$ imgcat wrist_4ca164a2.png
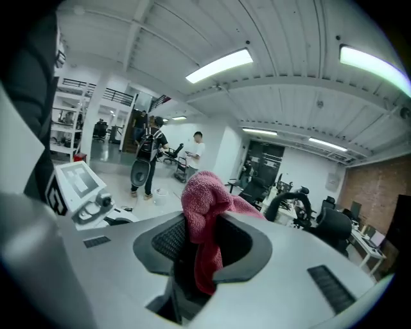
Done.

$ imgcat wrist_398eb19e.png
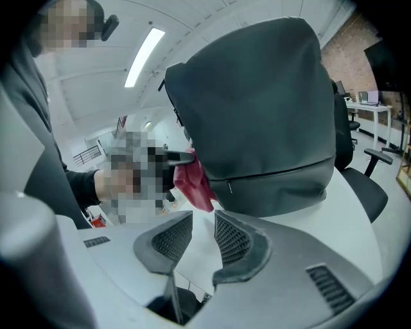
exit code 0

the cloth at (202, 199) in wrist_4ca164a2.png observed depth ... 0.08 m.
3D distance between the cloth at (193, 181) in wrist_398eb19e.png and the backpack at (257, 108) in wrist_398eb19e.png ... 0.20 m.
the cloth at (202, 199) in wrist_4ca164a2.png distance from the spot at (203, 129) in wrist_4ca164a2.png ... 4.15 m.
